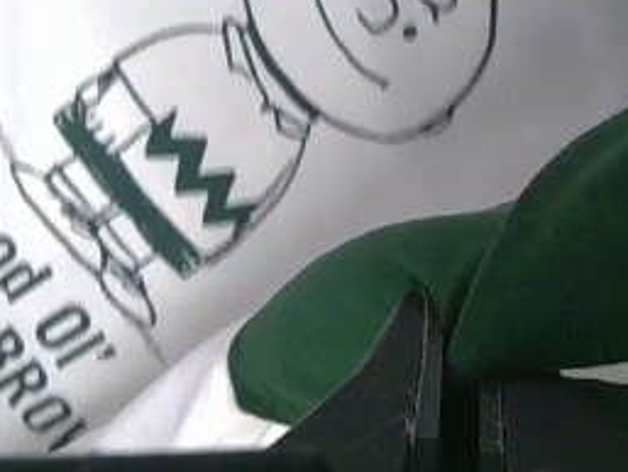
**Question:** Between the spot at pixel (394,165) and the spot at pixel (382,86), what's the distance? Give it in cm. Round it.
**Answer:** 3 cm.

**Question:** what is distance of the spot at pixel (450,172) to the camera
Give it in cm. Round it.
**Answer:** 33 cm.

**Question:** Check whether the spot at pixel (560,441) lies at a greater depth than the spot at pixel (394,165). Return a boolean.
**Answer:** False

**Question:** How far away from the viewer does the spot at pixel (526,429) sit? Give it in cm. Round it.
**Answer:** 9 cm.

**Question:** In this picture, how far from the camera is the spot at pixel (526,434)? Give it in cm. Round it.
**Answer:** 9 cm.

**Question:** What is the distance between the camera and the spot at pixel (382,86)? Give it in cm. Round it.
**Answer:** 33 cm.

**Question:** What is the depth value of the spot at pixel (436,160)? Give it in cm. Round it.
**Answer:** 33 cm.

**Question:** what's the real distance the spot at pixel (526,429) to the spot at pixel (450,172)
Give it in cm. Round it.
**Answer:** 25 cm.

